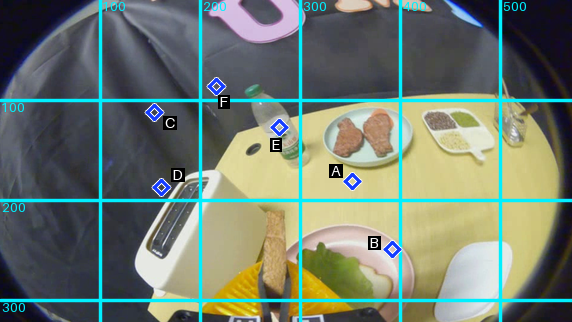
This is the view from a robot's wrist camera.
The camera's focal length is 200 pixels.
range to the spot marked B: 0.22 metres
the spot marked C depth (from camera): 0.65 metres
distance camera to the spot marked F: 0.73 metres
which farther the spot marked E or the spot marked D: the spot marked D
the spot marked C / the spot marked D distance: 0.35 metres
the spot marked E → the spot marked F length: 0.52 metres
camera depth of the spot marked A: 0.37 metres
